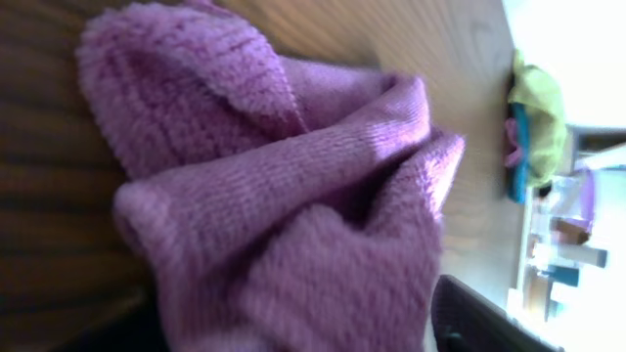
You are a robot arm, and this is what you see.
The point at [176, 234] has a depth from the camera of 6.3 cm.
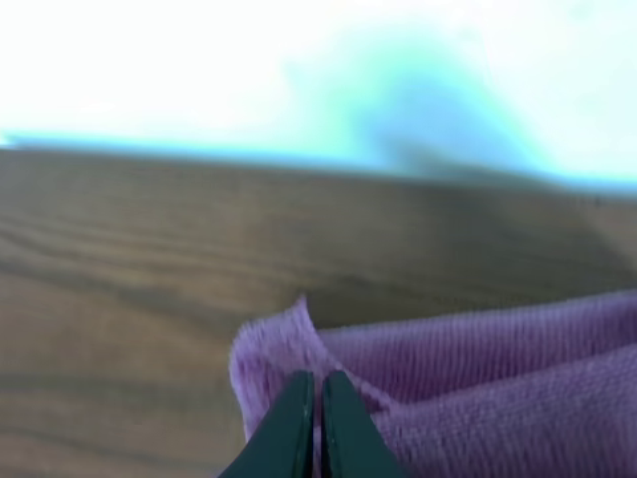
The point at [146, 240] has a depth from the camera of 22.3 cm.
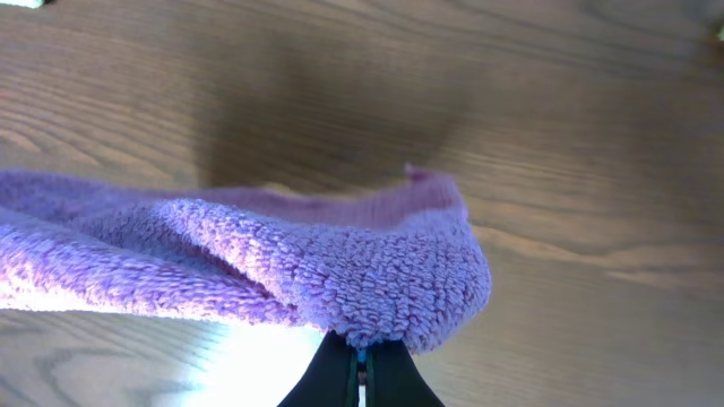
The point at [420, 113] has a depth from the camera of 36.1 cm.
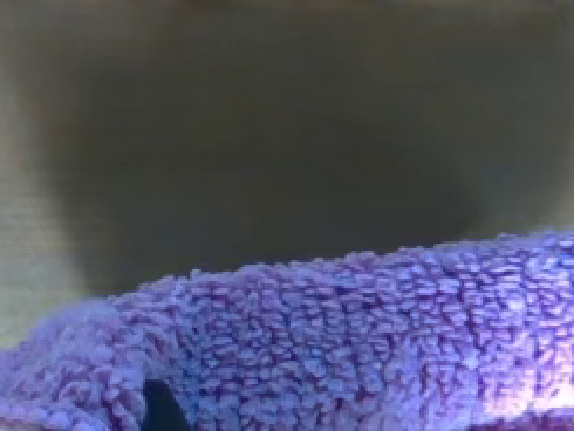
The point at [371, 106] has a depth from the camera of 37.7 cm.
